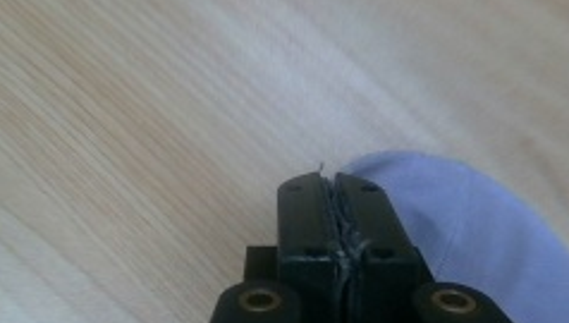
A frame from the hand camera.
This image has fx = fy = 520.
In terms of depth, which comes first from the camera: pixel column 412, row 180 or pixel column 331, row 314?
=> pixel column 331, row 314
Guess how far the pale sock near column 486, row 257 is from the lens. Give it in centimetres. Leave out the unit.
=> 11.3
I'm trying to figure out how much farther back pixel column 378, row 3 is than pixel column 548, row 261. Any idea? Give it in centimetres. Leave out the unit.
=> 2.7
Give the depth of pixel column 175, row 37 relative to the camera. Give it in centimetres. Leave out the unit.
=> 15.2
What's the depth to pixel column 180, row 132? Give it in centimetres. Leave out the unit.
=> 14.2
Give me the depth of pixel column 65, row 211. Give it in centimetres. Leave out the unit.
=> 13.6
